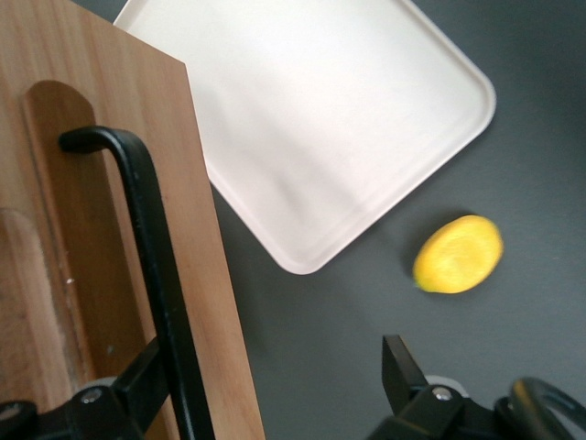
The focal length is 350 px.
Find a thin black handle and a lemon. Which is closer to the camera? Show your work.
Thin black handle: pixel (129, 150), depth ≈ 12.0 cm
Lemon: pixel (456, 258), depth ≈ 31.5 cm
Comparison: 12.0 < 31.5
Closer to the camera: thin black handle
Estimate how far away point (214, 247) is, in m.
0.221
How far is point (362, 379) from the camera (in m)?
0.394
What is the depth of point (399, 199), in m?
0.355
